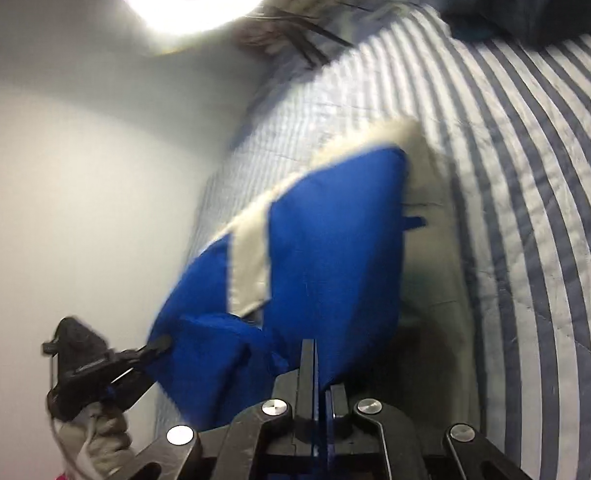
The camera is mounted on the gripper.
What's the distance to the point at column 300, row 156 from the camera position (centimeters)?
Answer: 42.3 cm
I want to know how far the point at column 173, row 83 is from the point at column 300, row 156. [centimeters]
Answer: 67.1 cm
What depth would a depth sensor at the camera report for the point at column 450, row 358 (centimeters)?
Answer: 13.6 cm
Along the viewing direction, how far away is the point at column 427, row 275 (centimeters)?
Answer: 16.5 cm
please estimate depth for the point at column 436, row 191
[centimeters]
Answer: 19.5 cm
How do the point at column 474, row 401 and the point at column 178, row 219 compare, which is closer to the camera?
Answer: the point at column 474, row 401
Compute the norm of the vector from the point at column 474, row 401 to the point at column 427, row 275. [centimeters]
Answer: 8.0 cm
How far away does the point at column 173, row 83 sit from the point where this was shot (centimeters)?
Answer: 80.1 cm
